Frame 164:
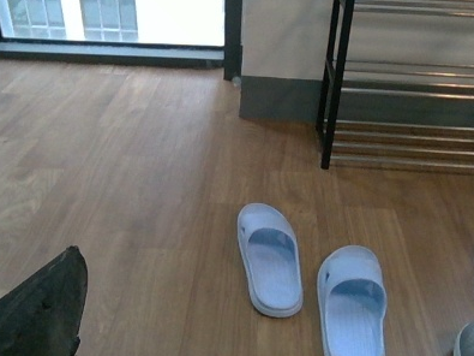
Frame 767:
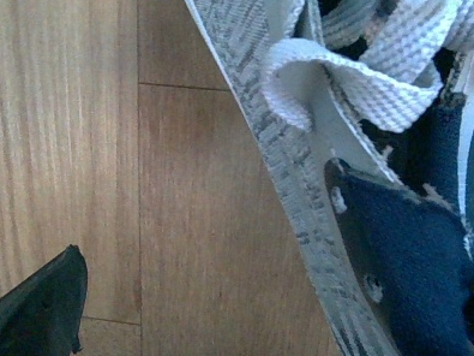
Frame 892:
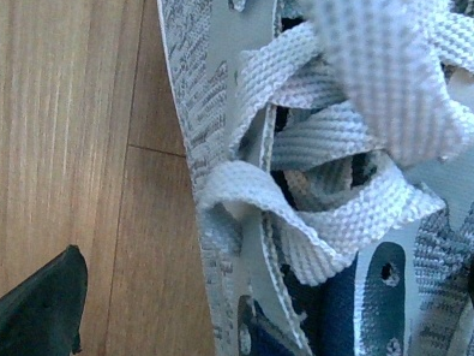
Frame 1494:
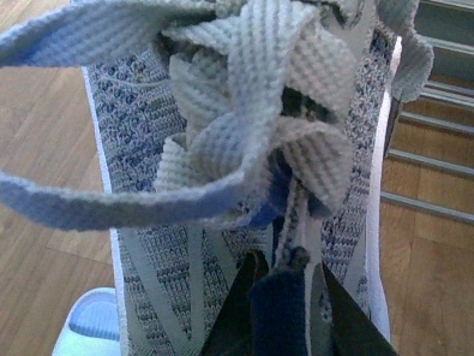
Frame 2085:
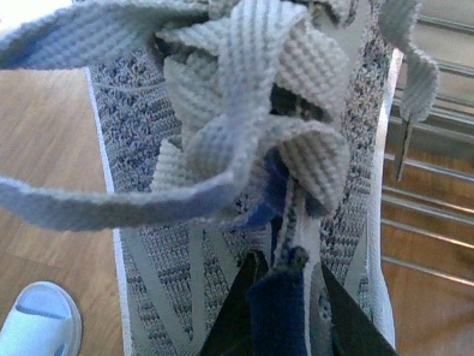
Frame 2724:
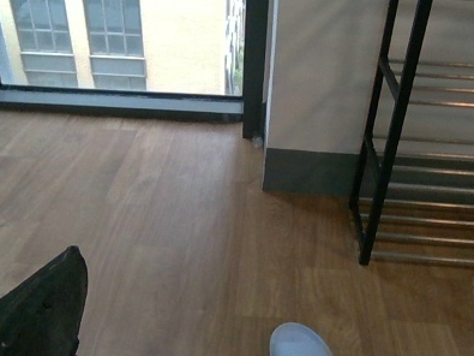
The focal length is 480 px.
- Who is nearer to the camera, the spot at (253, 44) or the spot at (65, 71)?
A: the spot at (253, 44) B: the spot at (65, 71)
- A
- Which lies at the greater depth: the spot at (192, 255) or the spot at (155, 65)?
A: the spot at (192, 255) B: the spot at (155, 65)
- B
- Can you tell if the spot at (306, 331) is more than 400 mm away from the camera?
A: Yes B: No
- A
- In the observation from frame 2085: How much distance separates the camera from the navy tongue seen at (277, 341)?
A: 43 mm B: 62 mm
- B
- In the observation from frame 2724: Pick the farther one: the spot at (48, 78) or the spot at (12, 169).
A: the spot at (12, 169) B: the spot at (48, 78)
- B
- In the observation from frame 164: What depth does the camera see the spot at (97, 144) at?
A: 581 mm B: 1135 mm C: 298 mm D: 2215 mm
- B
